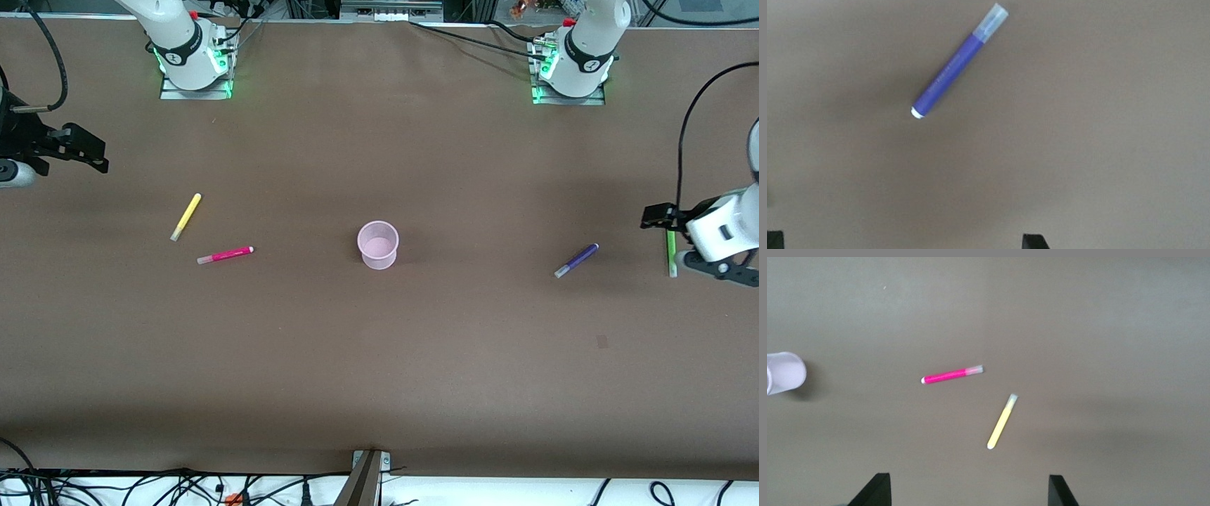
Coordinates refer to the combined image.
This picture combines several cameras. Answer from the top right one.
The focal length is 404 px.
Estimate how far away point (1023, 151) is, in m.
0.426
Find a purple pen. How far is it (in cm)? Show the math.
Pixel: (957, 62)
Edge pixels: (914, 116), (1003, 8)
Size in pixels = sqrt((1003 - 914)^2 + (116 - 8)^2) = 140 px
Actual size: about 13.2 cm
Depth = focal length * actual size / size in pixels = 404 * 13.2 / 140 = 38.1 cm
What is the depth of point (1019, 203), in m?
0.452
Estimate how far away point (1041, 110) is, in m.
0.411
